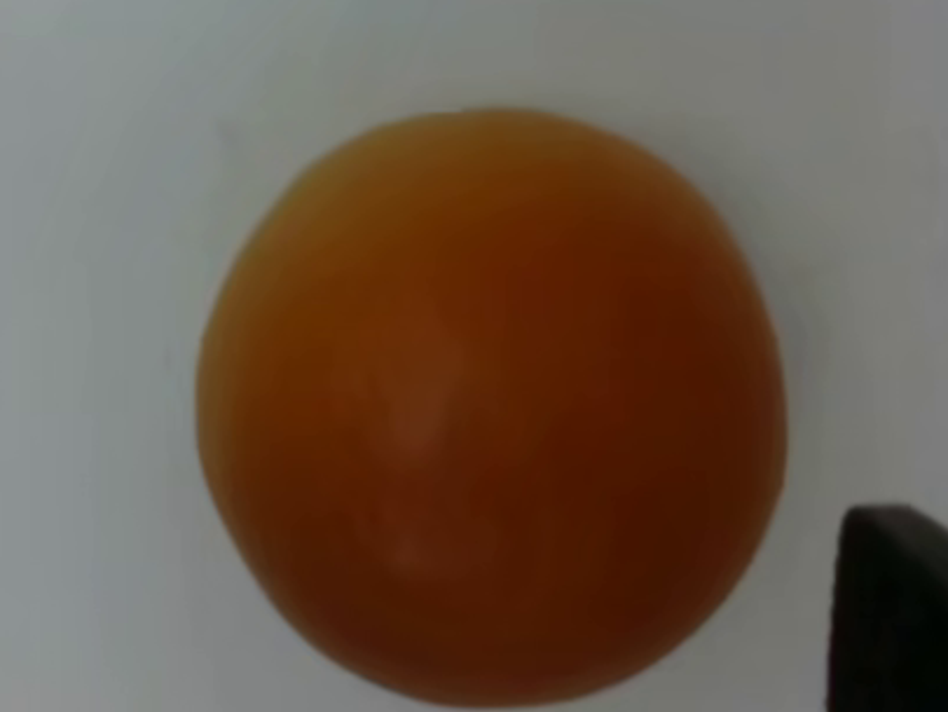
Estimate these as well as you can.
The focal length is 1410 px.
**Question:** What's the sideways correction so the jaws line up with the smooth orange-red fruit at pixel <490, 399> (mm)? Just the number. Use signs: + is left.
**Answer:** -13

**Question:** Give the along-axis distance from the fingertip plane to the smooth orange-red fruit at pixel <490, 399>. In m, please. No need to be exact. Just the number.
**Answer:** 0.02

